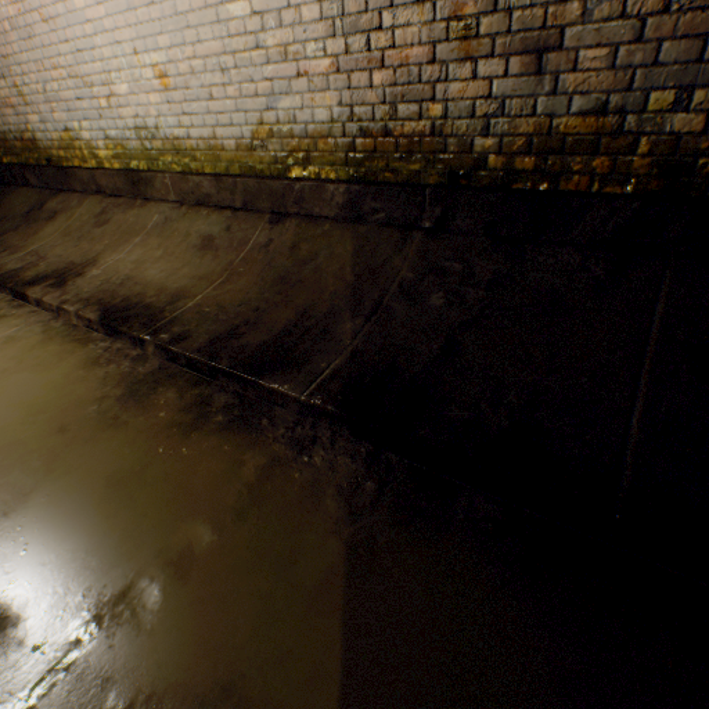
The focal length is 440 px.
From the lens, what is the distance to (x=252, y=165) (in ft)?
11.1

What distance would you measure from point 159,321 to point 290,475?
150 centimetres

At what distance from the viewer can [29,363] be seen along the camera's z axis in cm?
272

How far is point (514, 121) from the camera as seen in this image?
228 cm

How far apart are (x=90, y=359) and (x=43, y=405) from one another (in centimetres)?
43

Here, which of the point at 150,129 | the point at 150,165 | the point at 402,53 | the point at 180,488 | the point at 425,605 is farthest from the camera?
the point at 150,165

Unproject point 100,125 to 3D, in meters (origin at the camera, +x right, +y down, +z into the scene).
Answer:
(-2.50, -2.25, 4.12)

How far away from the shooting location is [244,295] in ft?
9.35

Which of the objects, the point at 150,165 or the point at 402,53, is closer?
the point at 402,53

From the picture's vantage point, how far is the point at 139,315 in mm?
2857

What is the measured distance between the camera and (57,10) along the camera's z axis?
359 centimetres

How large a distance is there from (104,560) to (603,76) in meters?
2.88

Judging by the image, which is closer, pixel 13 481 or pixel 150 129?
pixel 13 481

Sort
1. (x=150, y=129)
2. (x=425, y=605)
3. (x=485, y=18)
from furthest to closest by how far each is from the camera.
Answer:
(x=150, y=129) → (x=485, y=18) → (x=425, y=605)

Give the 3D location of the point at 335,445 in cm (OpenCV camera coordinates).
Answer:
(-9, 39, 196)

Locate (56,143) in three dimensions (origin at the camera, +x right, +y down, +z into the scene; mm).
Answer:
(-3360, -2375, 4710)

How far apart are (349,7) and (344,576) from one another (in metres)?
2.82

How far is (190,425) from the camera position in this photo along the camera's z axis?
6.99 ft

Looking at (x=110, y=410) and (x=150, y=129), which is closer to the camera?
(x=110, y=410)

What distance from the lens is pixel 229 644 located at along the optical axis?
1.34 metres

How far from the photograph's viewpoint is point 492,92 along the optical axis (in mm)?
2262

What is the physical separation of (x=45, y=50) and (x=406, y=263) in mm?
4271

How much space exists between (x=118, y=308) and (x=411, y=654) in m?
2.71
